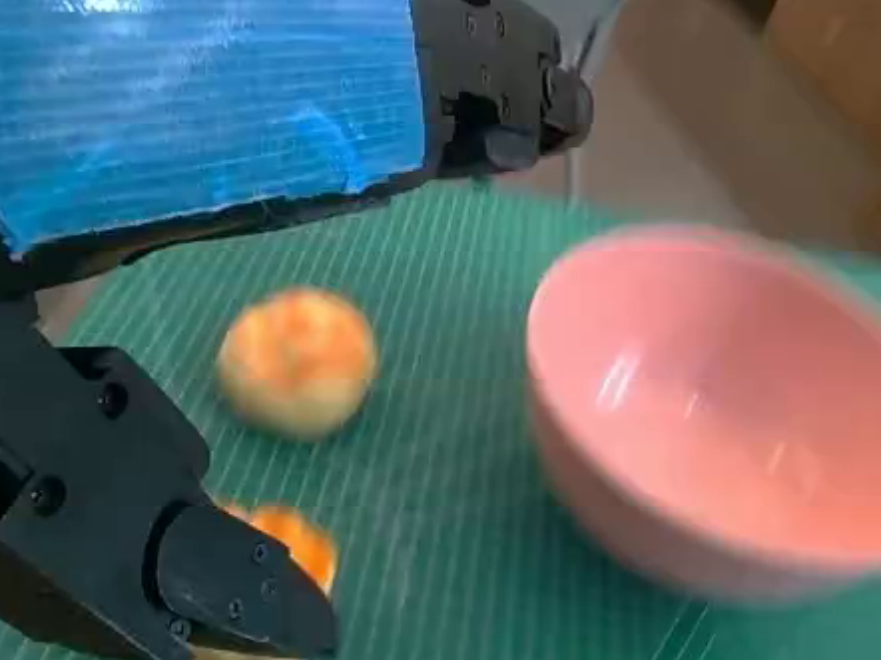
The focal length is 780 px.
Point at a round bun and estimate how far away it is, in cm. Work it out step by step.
Pixel: (297, 363)
Opposite edges: (228, 332), (367, 388)
Size in pixels = √((367 − 228)² + (388 − 332)²) = 150 px
Physical size ≈ 7.5 cm
Depth = focal length × physical size ÷ size in pixels = 780 × 7.5 ÷ 150 = 39.0 cm
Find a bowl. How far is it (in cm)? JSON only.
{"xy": [752, 439], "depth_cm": 40.4}
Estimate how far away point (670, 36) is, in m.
2.60
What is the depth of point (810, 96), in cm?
240.5
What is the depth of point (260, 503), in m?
0.37
